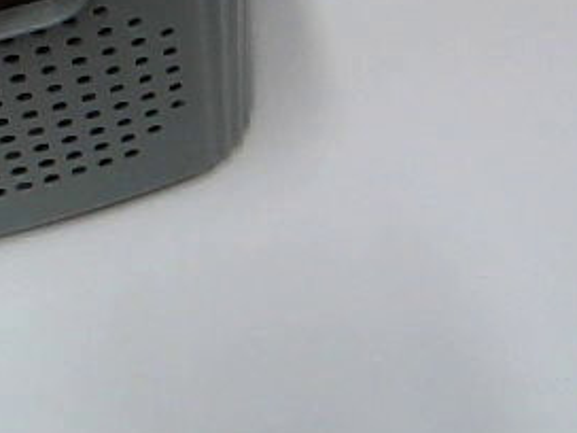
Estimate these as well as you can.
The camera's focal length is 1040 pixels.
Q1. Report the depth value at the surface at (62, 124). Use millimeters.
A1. 366 mm

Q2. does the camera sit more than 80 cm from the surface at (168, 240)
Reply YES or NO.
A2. NO

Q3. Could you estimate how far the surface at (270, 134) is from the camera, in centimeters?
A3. 44.9 cm

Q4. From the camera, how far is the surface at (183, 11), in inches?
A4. 13.4 in

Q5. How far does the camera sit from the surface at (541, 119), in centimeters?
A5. 45.2 cm

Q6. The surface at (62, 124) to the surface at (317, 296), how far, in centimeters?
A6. 11.8 cm

